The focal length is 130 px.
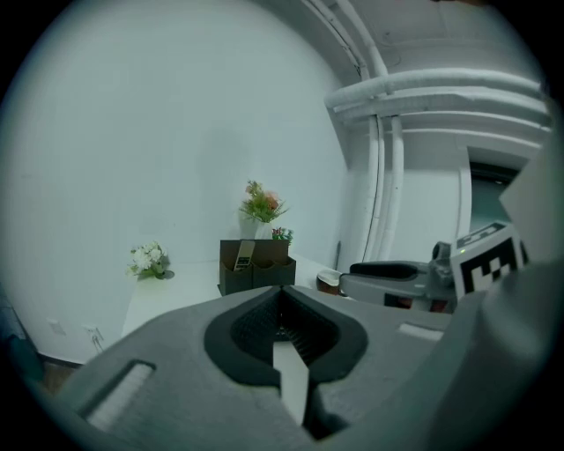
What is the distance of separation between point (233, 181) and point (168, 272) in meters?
0.445

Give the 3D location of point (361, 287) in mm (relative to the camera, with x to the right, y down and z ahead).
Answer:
(86, 70, 124)

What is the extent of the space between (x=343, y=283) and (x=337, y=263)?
1.351 meters

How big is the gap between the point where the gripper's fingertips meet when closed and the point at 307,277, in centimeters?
48.4

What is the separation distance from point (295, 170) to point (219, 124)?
0.479 m

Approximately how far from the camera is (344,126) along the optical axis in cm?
110.3

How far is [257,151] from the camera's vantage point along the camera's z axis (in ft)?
1.946

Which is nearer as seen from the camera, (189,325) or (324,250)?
(189,325)

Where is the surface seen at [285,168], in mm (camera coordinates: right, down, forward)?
(20, -313, 724)

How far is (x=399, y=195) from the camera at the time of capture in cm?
76.0

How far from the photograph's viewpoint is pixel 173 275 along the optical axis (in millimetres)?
367

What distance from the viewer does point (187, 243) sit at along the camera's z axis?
463 mm

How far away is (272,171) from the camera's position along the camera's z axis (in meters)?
0.671

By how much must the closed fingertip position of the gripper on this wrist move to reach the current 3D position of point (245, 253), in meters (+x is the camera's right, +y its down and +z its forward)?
(-0.106, 0.026, 0.231)

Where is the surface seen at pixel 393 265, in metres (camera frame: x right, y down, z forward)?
(0.152, 0.058, 0.147)

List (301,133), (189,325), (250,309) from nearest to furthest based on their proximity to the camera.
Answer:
(189,325)
(250,309)
(301,133)

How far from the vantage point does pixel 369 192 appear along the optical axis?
0.915 meters

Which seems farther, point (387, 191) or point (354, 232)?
point (354, 232)

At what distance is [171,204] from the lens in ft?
1.329

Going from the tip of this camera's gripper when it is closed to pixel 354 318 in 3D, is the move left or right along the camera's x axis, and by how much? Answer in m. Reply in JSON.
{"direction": "right", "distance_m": 0.031}

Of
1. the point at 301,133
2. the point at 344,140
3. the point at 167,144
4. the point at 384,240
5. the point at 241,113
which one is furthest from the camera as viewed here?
the point at 344,140

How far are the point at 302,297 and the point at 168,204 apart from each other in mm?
546

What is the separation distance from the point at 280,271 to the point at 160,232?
0.462m

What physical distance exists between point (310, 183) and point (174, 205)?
785mm

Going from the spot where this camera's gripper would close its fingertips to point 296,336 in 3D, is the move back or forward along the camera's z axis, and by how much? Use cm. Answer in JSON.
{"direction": "back", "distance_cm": 2.6}

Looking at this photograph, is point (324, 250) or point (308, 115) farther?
point (324, 250)

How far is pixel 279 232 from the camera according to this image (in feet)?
2.062
